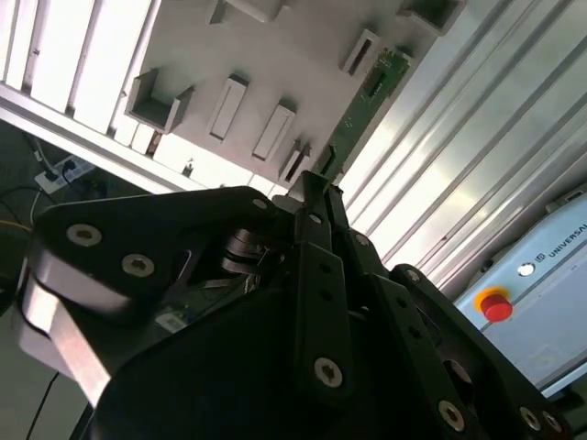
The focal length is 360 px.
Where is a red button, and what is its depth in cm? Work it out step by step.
Pixel: (496, 307)
Edge pixels: (489, 296), (503, 320)
Size in the image = √((503 − 489)² + (320 − 296)²) = 28 px
True size ≈ 2.9 cm
Distance from the camera = focal length × true size ÷ size in the image = 360 × 2.9 ÷ 28 = 37.3 cm
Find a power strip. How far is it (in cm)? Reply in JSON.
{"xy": [46, 183], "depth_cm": 127.7}
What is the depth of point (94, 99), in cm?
33.2
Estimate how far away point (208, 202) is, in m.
0.102
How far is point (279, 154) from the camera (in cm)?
34.6
